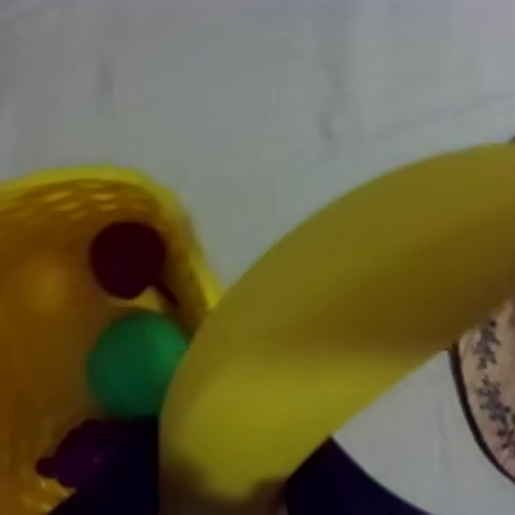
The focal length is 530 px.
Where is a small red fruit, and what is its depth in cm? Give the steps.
Location: (126, 258)
Edge pixels: (132, 222), (132, 297)
Apparent size = 297 - 222 = 75 px
Real size ~ 4.8 cm
Distance = focal length * real size / apparent size = 530 * 4.8 / 75 = 33.9 cm
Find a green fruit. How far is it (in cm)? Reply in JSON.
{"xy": [139, 365], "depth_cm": 30.7}
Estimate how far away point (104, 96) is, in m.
0.346
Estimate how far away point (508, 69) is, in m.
0.310
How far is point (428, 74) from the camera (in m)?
0.318
